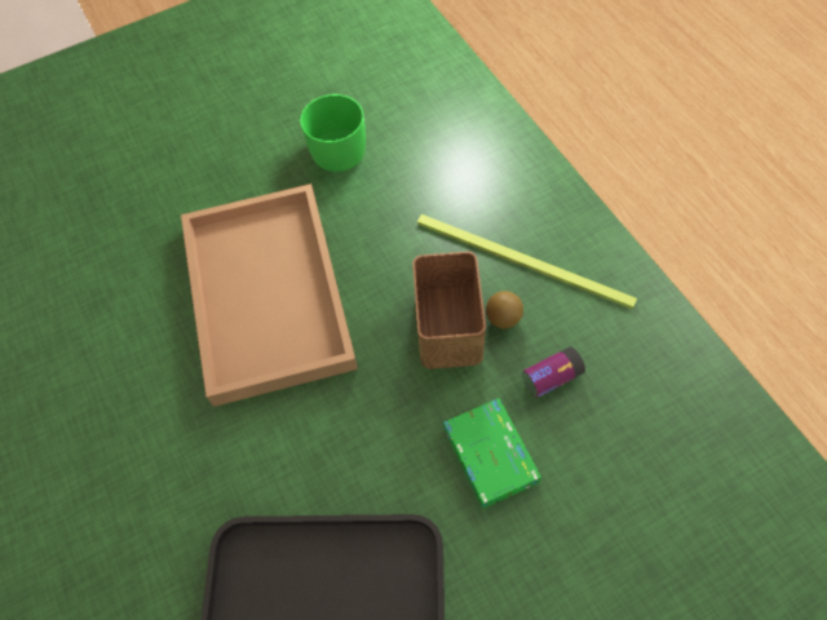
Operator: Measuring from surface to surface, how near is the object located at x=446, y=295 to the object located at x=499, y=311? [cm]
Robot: 0.7
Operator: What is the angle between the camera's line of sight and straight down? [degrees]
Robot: 29
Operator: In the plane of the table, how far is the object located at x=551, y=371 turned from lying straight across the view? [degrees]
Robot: 28
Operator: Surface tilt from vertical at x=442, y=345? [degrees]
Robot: 0
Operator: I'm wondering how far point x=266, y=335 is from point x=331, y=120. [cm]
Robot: 32.3
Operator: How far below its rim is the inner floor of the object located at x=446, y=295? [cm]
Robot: 7.4
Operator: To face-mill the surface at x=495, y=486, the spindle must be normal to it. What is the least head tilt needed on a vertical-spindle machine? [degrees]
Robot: 0
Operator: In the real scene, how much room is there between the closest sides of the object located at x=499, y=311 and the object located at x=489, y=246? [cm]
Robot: 5.6
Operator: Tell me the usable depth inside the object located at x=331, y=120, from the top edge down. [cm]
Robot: 5.8
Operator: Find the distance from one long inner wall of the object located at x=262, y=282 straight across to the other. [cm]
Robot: 14.8
